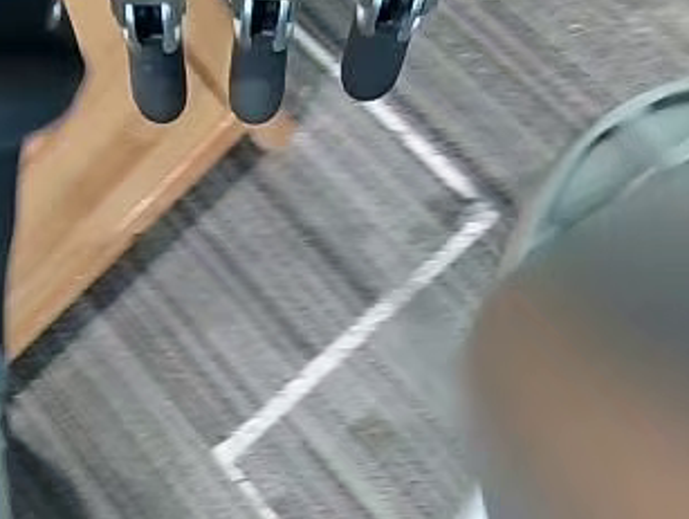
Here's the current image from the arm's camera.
Between the spot at (147, 335) and the spot at (362, 82), the one that comes first in depth is the spot at (362, 82).
From the lens, the spot at (380, 252) is about 0.659 m away.
Along the camera's viewing axis, the spot at (185, 378) is 0.661 m out.
The depth of the spot at (456, 32) is 0.674 m.
Judging by eye, the spot at (326, 326) is 0.656 m from the camera.
